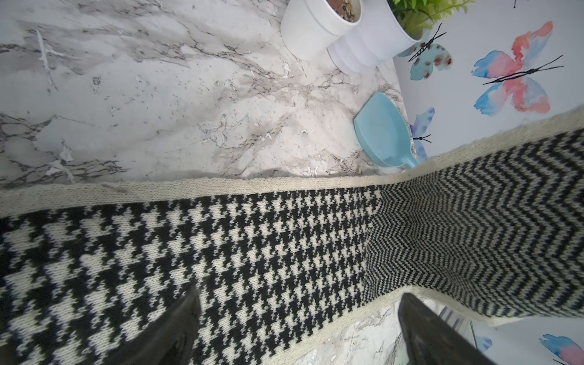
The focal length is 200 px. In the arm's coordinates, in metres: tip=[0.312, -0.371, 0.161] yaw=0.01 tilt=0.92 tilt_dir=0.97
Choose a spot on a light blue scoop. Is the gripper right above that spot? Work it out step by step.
Light blue scoop: at (382, 132)
Where the gripper would land: (212, 269)
Error right in the picture ≈ 0.306 m
Error up in the picture ≈ 0.221 m
Picture right, in the arm's axes = (cos(yaw), sin(yaw)) = (cos(0.01), sin(0.01)) = (1.000, 0.010)
Picture up, in the arm's axes = (-sin(yaw), cos(yaw)) = (-0.010, 1.000)
Move = error right × picture right + error up × picture up = 0.306 × (1.000, 0.010) + 0.221 × (-0.010, 1.000) = (0.304, 0.224) m
Target = tip + move = (0.312, -0.371) + (0.304, 0.224) = (0.616, -0.147) m
Length of the move = √(0.304² + 0.224²) = 0.378 m
Lined up (within 0.02 m)? 0.378 ≥ 0.02, so no
